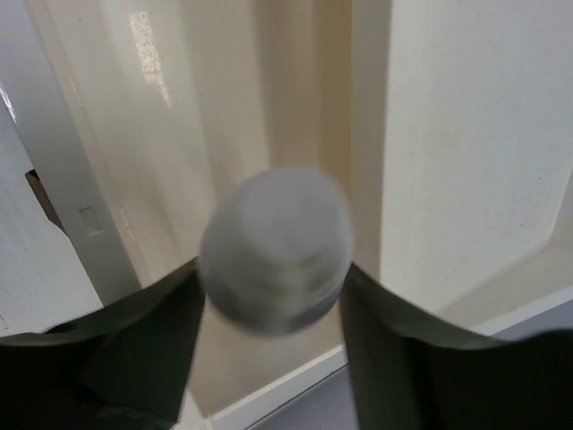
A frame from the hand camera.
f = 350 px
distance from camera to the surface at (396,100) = 5.4 inches
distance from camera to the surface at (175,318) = 3.9 inches
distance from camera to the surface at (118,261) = 4.8 inches
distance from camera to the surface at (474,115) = 6.5 inches
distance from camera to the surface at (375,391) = 3.0 inches
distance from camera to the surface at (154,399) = 3.3 inches
